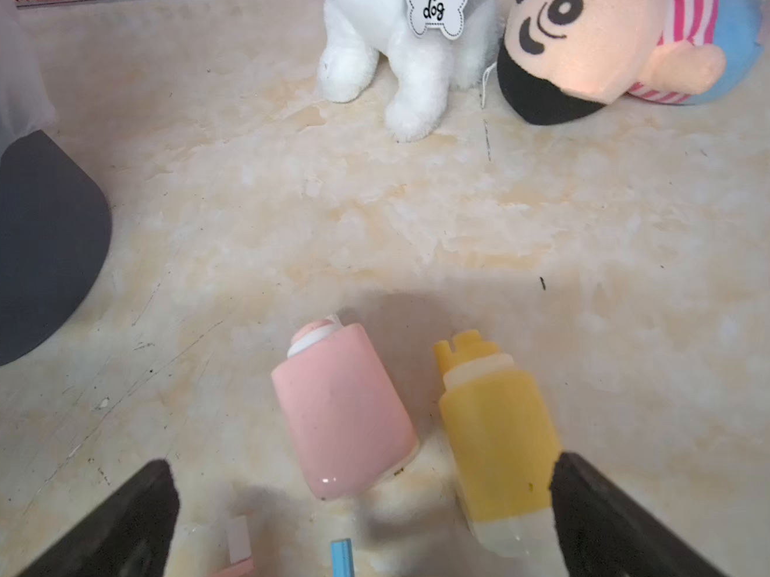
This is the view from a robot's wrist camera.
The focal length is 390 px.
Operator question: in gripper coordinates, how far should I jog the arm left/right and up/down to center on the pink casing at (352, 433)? left: 0.4cm / down: 5.8cm
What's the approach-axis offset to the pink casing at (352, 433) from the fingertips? 6.8cm
